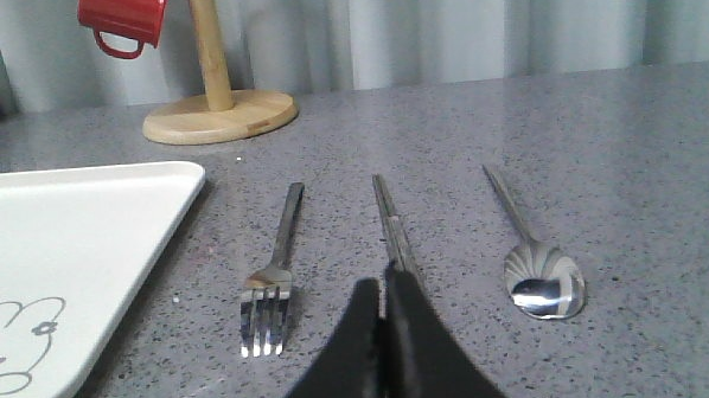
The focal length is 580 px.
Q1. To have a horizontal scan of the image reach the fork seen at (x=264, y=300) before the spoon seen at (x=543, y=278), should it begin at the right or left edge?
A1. Left.

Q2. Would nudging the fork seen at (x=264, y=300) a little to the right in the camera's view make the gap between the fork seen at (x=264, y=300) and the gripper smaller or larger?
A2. Smaller.

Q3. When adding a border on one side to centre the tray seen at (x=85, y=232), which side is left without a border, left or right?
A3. Right.

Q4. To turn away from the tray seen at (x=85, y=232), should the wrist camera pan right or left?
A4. Right.

